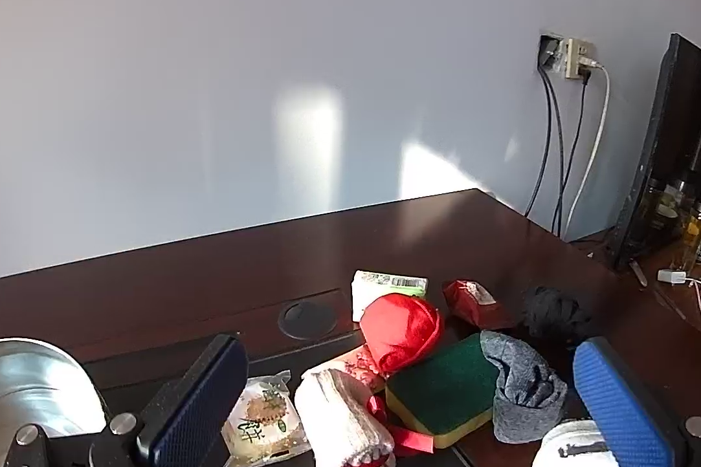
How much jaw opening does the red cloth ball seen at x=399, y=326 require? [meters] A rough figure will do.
0.06 m
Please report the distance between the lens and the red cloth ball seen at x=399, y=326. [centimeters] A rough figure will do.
30 cm
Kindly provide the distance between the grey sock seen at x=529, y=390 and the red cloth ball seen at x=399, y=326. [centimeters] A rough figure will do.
11 cm
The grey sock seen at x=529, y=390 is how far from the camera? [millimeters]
258 mm
